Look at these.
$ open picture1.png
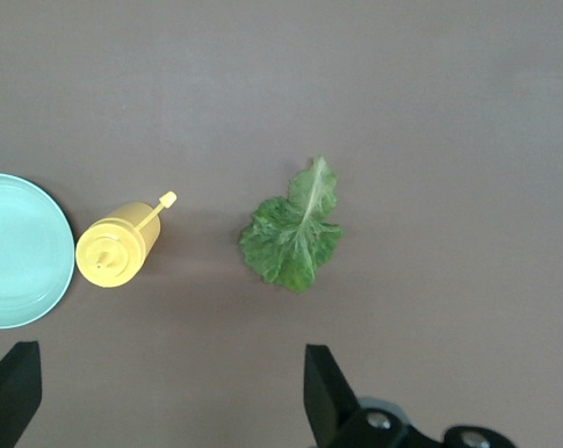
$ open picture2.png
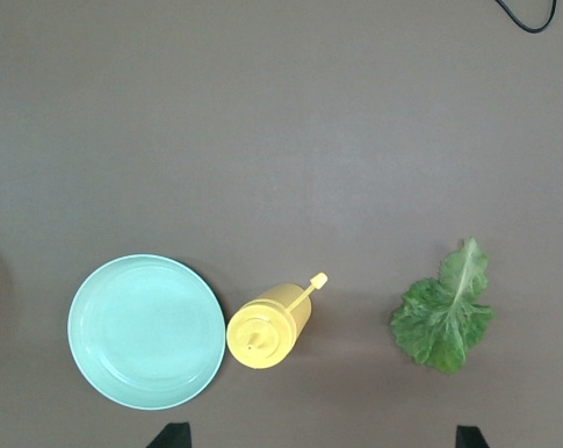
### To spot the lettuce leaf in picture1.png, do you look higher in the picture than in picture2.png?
yes

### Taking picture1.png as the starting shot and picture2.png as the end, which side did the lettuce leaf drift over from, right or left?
left

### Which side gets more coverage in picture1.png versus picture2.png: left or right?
right

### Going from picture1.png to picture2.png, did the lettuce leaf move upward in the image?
no

